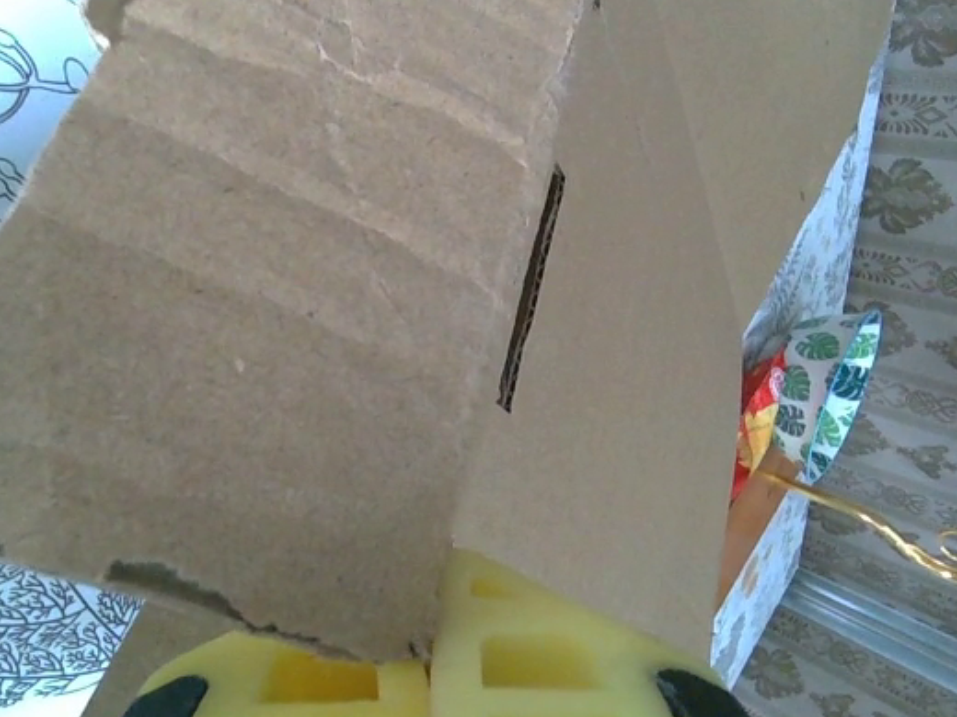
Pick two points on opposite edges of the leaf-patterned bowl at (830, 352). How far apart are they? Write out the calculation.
Real size ~ 11.6 cm
Edge pixels: (802, 481), (839, 314)
Apparent size = sqrt((839 - 802)**2 + (481 - 314)**2) = 171 px
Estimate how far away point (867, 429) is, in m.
0.728
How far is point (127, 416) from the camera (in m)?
0.061
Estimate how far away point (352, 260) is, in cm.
7.3
